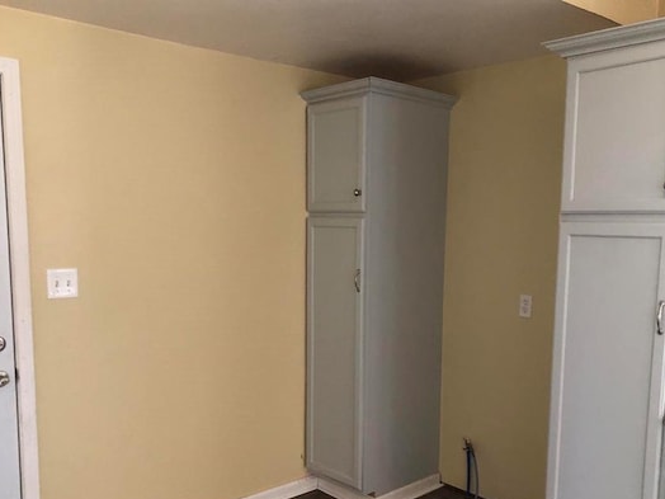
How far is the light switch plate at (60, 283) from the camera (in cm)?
262.9
